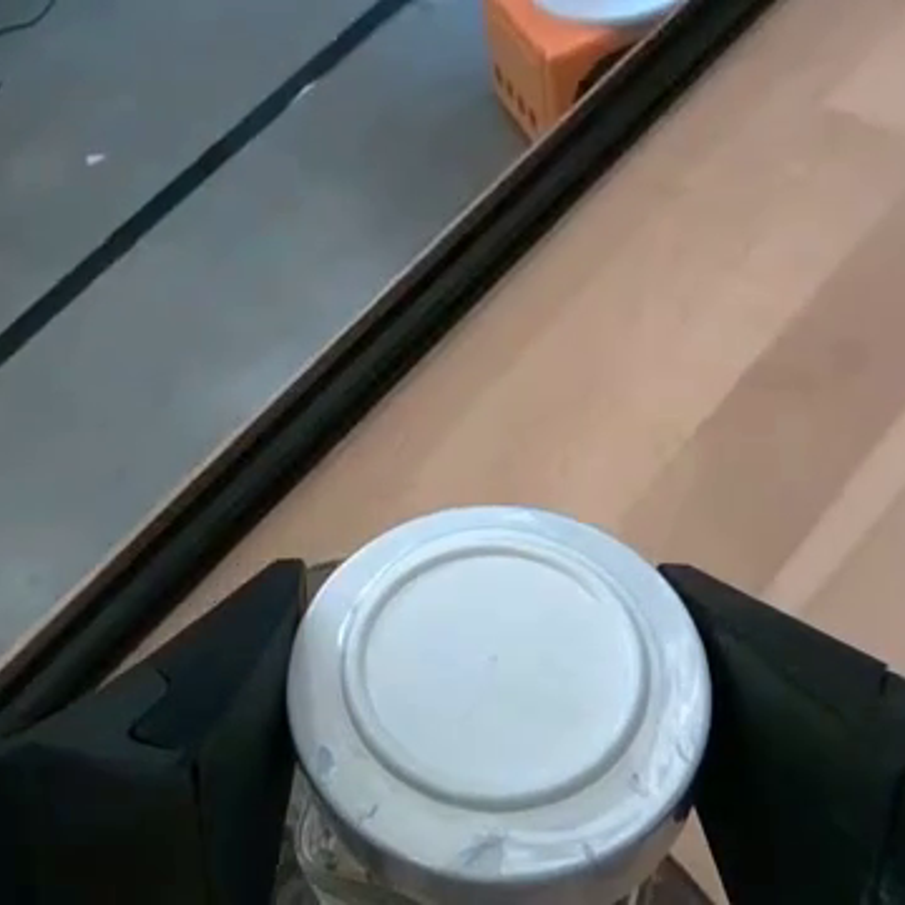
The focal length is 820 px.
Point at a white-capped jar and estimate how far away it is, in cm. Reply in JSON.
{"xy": [501, 677], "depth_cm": 8.6}
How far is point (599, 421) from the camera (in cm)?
29.0
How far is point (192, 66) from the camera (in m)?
2.030
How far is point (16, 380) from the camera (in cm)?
163.1
